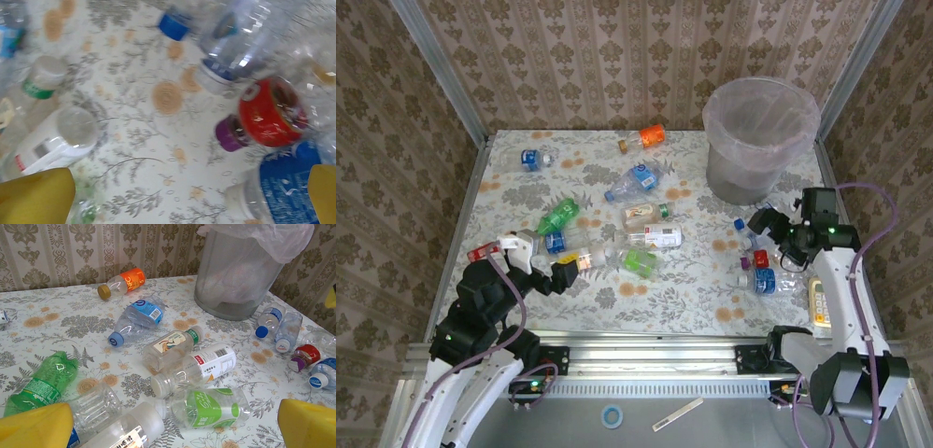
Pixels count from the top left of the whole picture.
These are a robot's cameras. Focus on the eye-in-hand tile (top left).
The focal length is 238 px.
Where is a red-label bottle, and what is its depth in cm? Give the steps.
Pixel: (271, 113)
Endpoints: (255, 82), (286, 145)
Size in pixels = sqrt((286 - 255)^2 + (145 - 82)^2) = 70 px
Real size: about 5.4 cm
Depth = focal length * real size / size in pixels = 238 * 5.4 / 70 = 18.4 cm
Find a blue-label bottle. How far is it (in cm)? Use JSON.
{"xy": [284, 191], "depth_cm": 16.7}
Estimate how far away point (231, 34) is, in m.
0.20
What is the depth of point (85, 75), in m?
0.33
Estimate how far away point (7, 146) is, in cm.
34.6
